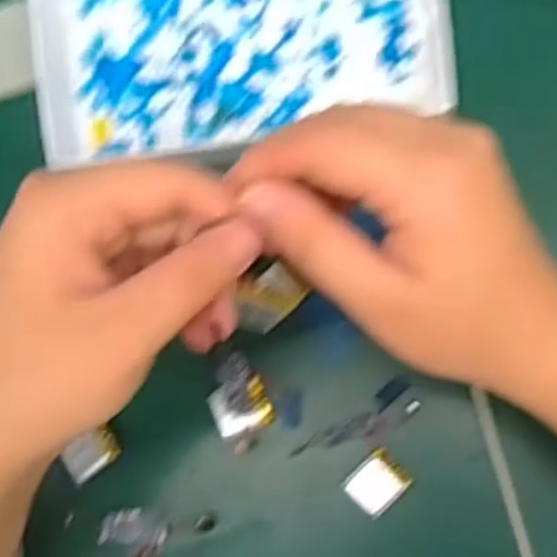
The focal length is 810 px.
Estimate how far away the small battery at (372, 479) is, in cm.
35.8
